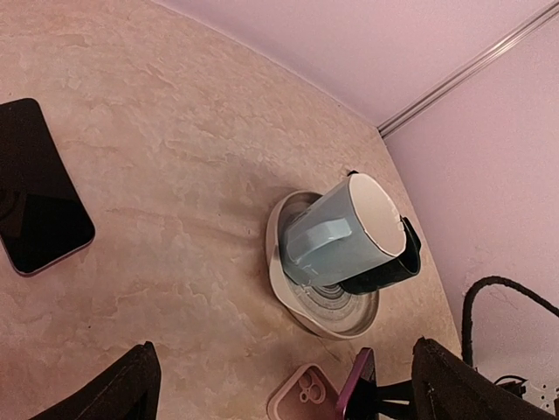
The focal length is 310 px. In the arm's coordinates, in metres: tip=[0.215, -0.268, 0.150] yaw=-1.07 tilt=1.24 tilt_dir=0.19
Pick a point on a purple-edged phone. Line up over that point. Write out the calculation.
Purple-edged phone: at (359, 387)
Where the gripper would land: (146, 381)
Error right in the picture ≈ 0.113 m
Error up in the picture ≈ -0.002 m
Picture right, in the arm's axes = (cos(yaw), sin(yaw)) = (cos(-1.07), sin(-1.07)) = (0.480, -0.877)
Picture up, in the arm's axes = (-sin(yaw), cos(yaw)) = (0.877, 0.480)
Move = error right · picture right + error up · picture up = 0.113 · (0.480, -0.877) + (-0.002) · (0.877, 0.480) = (0.052, -0.100) m
Target = tip + move = (0.215, -0.268) + (0.052, -0.100) = (0.267, -0.368) m
Distance to move = √(0.052² + (-0.100)²) = 0.113 m
Lined up before the move (within 0.02 m)? 0.113 ≥ 0.02, so no
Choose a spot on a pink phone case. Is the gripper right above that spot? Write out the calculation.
Pink phone case: at (302, 396)
Where the gripper would land: (146, 381)
Error right in the picture ≈ 0.151 m
Error up in the picture ≈ 0.001 m
Picture right, in the arm's axes = (cos(yaw), sin(yaw)) = (cos(-1.07), sin(-1.07)) = (0.480, -0.877)
Picture up, in the arm's axes = (-sin(yaw), cos(yaw)) = (0.877, 0.480)
Move = error right · picture right + error up · picture up = 0.151 · (0.480, -0.877) + 0.001 · (0.877, 0.480) = (0.073, -0.132) m
Target = tip + move = (0.215, -0.268) + (0.073, -0.132) = (0.288, -0.400) m
Distance to move = √(0.073² + (-0.132)²) = 0.151 m
Lined up (within 0.02 m)? 0.151 ≥ 0.02, so no
